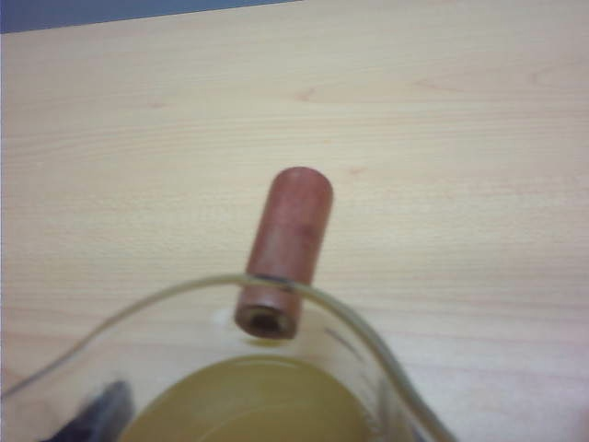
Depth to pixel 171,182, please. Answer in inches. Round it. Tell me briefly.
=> The camera is separated from pixel 171,182 by 8 inches.
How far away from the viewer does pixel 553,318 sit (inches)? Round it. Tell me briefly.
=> The distance between the lens and pixel 553,318 is 5 inches.
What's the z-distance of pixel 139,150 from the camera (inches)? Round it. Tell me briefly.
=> Pixel 139,150 sits 9 inches from the camera.
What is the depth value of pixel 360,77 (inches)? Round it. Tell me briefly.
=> From the viewpoint of this photo, pixel 360,77 is 10 inches away.
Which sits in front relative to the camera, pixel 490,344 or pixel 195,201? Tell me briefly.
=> Measured from the camera, the closer of pixel 490,344 and pixel 195,201 is pixel 490,344.
